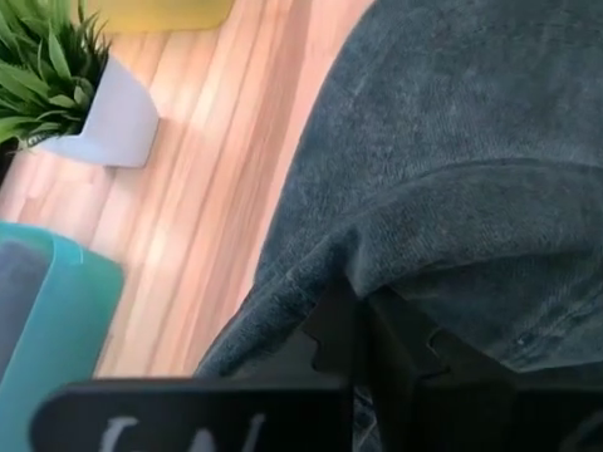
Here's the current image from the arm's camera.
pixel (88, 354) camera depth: 0.293 metres.
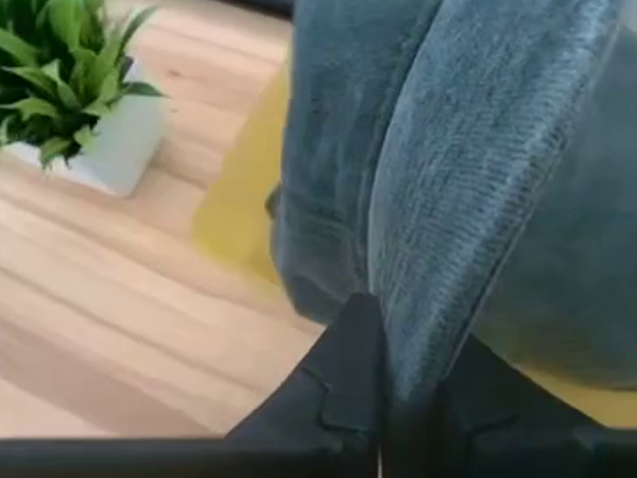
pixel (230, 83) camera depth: 0.374 metres.
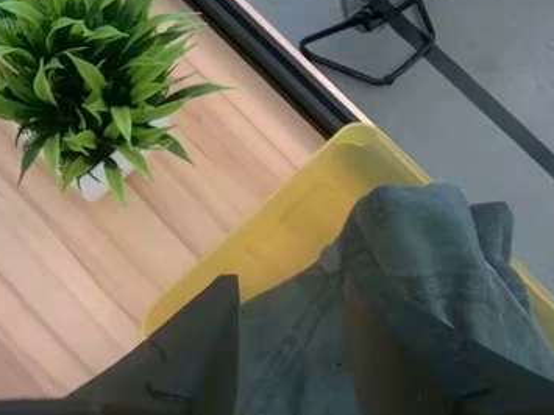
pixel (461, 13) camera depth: 1.715 metres.
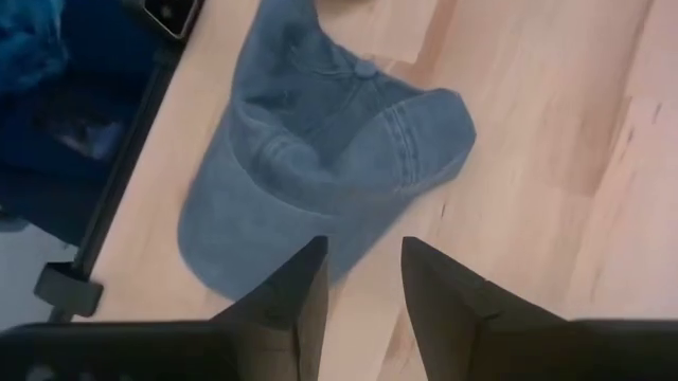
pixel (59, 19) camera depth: 0.590 metres.
